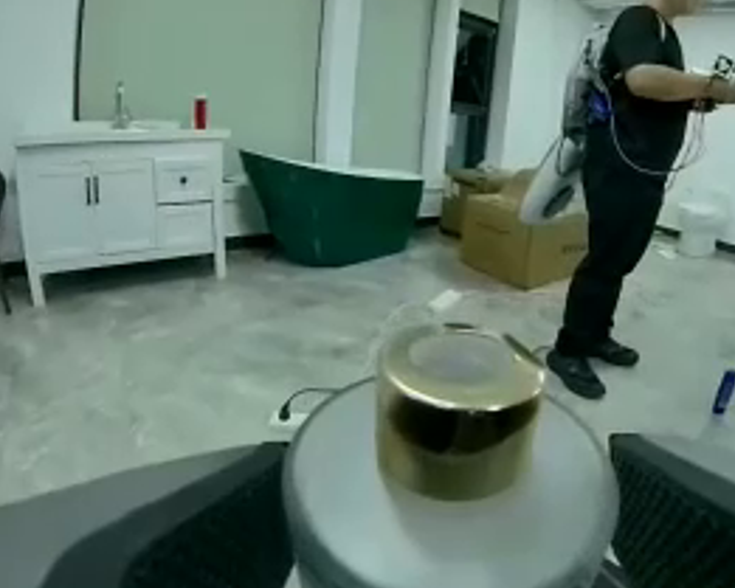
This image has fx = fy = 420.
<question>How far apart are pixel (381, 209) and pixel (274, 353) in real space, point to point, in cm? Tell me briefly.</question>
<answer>Measured in 3D, the distance from pixel (381, 209) to pixel (274, 353) is 133.7 cm.</answer>
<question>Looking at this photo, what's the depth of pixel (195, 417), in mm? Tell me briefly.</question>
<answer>From the viewpoint of this photo, pixel (195, 417) is 1331 mm away.</answer>
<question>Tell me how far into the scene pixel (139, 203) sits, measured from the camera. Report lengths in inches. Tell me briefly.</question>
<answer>Along the camera's viewing axis, pixel (139, 203) is 79.8 in out.</answer>
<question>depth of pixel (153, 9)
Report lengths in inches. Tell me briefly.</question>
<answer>Pixel (153, 9) lies at roughly 85.2 in from the camera.</answer>
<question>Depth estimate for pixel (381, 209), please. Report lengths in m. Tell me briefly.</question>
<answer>Seen from the camera, pixel (381, 209) lies at a depth of 2.709 m.</answer>
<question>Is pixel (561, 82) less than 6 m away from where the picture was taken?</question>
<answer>yes</answer>
